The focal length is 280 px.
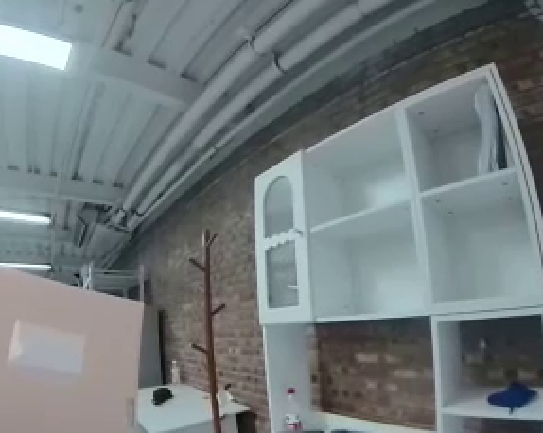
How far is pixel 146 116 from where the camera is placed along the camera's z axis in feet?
7.865

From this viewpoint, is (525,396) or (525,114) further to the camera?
(525,114)

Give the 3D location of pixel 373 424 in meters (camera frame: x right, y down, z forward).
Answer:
(0.377, 0.791, 0.850)

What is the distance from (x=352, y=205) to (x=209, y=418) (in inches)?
54.80

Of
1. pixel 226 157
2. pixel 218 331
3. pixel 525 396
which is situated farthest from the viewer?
pixel 226 157

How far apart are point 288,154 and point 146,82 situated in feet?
3.512

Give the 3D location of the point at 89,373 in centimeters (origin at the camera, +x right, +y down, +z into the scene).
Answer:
(-24.1, 18.3, 30.6)

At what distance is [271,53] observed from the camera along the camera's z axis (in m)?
1.490

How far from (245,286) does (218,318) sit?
41.0 centimetres

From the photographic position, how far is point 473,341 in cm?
73.1

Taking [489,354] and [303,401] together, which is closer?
[489,354]

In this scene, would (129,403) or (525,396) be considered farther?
(525,396)

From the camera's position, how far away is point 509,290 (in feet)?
2.111

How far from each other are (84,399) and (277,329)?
0.926 metres

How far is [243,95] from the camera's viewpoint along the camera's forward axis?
168.1 cm

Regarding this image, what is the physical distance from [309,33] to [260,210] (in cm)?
90.0

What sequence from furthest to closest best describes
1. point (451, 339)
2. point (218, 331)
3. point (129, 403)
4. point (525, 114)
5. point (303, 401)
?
1. point (218, 331)
2. point (303, 401)
3. point (525, 114)
4. point (451, 339)
5. point (129, 403)

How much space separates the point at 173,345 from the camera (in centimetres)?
256.3

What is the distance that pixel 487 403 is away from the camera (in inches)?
18.84

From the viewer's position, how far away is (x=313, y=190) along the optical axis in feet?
3.597

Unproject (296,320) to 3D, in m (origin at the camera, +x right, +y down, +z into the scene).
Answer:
(0.081, 0.364, 0.956)

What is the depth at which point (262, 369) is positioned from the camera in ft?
4.996

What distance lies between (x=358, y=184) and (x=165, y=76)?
1.586 m
